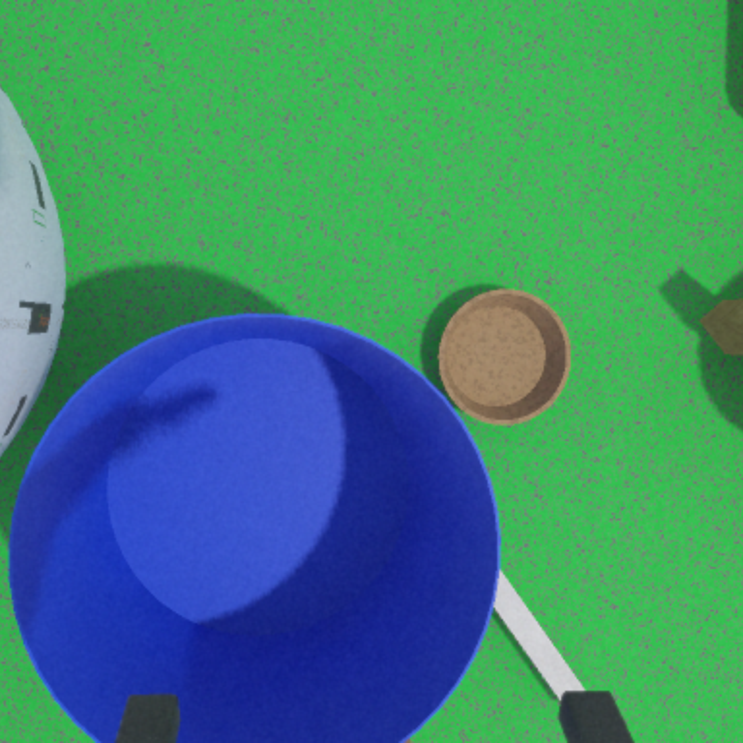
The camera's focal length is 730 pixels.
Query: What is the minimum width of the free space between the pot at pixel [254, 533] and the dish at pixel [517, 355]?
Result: 0.024 meters
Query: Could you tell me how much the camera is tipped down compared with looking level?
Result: 80 deg
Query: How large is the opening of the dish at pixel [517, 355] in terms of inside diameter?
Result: 0.057 meters
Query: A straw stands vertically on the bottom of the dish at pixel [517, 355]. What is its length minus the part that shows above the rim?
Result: 0.012 meters
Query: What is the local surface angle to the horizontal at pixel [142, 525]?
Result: 0 deg
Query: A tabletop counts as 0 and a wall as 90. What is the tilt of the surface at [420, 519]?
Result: 81 deg
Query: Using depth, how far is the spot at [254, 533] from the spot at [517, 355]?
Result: 0.147 meters
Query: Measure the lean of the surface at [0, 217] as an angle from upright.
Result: 1 deg
